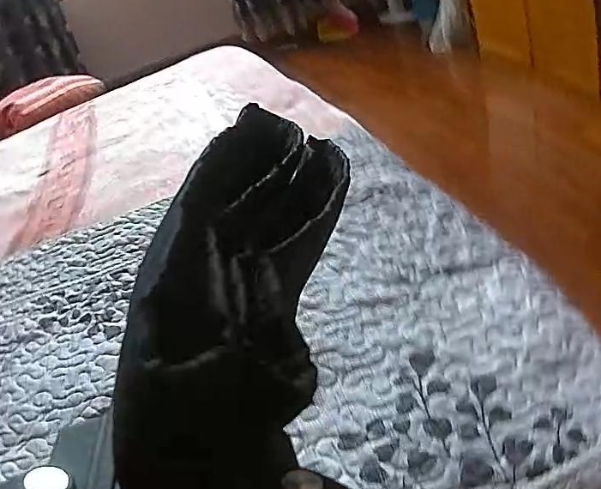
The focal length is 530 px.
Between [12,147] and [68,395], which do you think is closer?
[68,395]

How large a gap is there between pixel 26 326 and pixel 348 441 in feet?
1.563

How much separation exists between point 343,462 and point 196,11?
129.25 inches

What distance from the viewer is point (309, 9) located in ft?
10.893

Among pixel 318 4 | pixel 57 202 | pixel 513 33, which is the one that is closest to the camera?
pixel 57 202

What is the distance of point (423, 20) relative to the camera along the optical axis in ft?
9.832

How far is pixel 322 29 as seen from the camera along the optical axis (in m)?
3.356

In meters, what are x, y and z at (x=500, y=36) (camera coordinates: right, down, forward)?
(0.963, -0.926, 2.179)

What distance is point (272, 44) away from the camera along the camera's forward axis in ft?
10.892

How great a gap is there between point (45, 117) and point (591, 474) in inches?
83.11

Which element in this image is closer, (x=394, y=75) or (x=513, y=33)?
(x=513, y=33)

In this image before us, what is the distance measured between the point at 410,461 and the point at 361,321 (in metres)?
0.173

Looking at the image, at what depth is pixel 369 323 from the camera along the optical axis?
0.537 metres

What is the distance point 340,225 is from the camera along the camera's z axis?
688 mm

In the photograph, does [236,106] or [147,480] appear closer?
[147,480]

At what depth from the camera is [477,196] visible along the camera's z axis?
1598 mm

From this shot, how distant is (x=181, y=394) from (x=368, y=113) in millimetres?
2262

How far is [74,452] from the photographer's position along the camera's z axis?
0.087 metres

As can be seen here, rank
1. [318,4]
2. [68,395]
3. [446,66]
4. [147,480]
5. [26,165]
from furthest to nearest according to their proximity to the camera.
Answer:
1. [318,4]
2. [446,66]
3. [26,165]
4. [68,395]
5. [147,480]

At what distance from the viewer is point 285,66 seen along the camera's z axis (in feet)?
9.942

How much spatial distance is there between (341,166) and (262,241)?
0.023 meters

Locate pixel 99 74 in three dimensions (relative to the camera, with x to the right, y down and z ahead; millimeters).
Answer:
(-1246, -1107, 3082)

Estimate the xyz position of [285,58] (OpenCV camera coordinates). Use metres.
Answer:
(-0.054, -1.146, 3.156)
